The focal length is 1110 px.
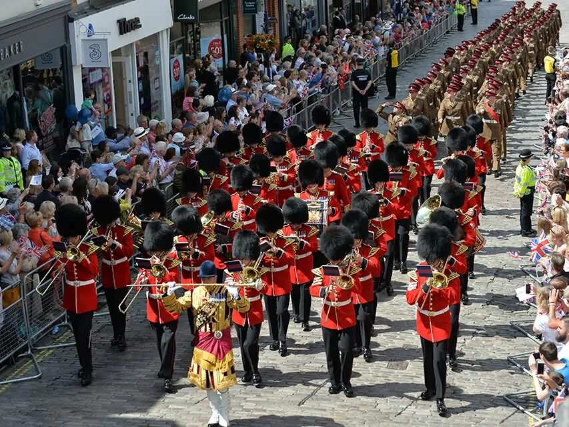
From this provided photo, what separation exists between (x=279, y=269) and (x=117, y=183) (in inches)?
151

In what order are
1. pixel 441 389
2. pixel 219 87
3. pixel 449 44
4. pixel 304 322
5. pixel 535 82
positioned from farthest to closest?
1. pixel 449 44
2. pixel 535 82
3. pixel 219 87
4. pixel 304 322
5. pixel 441 389

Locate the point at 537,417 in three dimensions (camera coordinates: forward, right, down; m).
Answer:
(9.28, 2.11, 1.70)

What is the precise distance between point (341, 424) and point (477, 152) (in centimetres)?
626

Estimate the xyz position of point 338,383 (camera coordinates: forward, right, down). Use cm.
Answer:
(999, 48, 153)

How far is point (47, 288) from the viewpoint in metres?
11.2

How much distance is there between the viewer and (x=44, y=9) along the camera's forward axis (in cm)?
1634

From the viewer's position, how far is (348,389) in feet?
32.5

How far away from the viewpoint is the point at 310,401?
9821mm

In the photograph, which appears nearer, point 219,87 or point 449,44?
point 219,87

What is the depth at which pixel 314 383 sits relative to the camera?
10258 millimetres

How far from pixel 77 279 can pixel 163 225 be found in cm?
94

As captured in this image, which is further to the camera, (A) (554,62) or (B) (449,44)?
(B) (449,44)

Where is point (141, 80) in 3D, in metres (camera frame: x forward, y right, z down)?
(20.25, -2.61, -2.42)

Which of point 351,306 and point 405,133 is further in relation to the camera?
point 405,133

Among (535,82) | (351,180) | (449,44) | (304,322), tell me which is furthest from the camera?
(449,44)

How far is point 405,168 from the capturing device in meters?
13.5

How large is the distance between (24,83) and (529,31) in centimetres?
1759

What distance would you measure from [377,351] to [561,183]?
3352 mm

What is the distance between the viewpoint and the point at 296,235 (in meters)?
11.2

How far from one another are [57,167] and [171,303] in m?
5.35

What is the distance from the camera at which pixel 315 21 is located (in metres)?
33.8

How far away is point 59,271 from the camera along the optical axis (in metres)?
10.9
